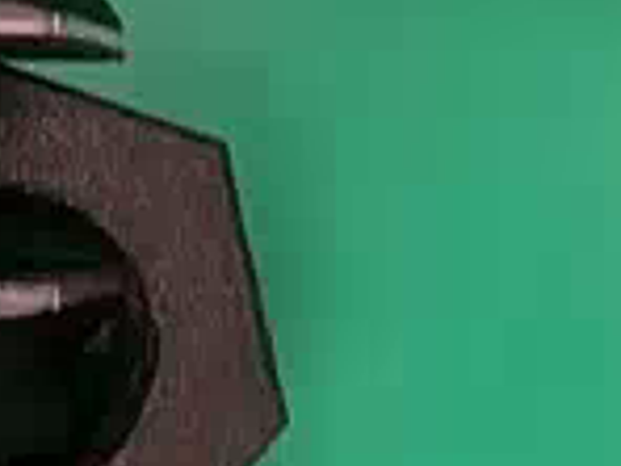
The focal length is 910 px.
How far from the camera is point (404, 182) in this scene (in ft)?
0.735

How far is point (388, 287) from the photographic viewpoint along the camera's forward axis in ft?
0.731

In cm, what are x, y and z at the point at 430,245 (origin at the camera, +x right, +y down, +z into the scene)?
(3.0, 0.3, 22.7)

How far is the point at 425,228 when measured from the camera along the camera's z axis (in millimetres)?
226

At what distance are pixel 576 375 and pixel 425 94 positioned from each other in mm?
87

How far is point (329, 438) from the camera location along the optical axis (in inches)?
8.58

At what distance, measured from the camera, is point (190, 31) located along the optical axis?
0.683 ft

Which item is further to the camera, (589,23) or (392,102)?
(589,23)

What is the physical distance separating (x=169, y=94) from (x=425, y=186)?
65 mm

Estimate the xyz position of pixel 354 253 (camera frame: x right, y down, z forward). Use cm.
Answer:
(1.1, 0.5, 21.9)

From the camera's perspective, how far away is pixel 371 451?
22.1 cm

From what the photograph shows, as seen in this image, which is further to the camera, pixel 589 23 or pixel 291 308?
pixel 589 23

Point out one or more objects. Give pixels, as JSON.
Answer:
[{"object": "black hexagonal nut", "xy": [203, 342]}]

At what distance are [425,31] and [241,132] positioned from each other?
5.5cm

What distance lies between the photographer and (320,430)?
0.714 feet

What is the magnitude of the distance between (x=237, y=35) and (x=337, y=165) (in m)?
0.038

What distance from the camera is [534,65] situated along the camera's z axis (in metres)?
0.238
